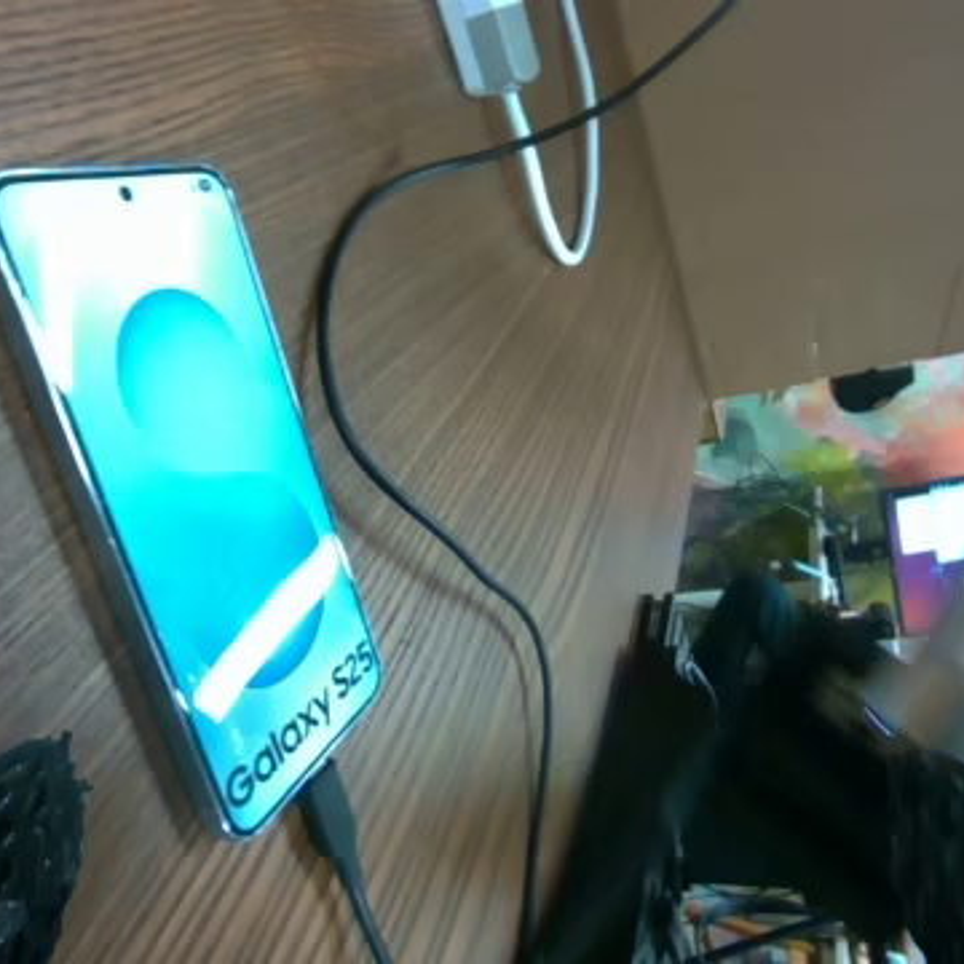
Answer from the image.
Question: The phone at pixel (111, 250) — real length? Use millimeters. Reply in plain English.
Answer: Somewhere around 143 millimeters.

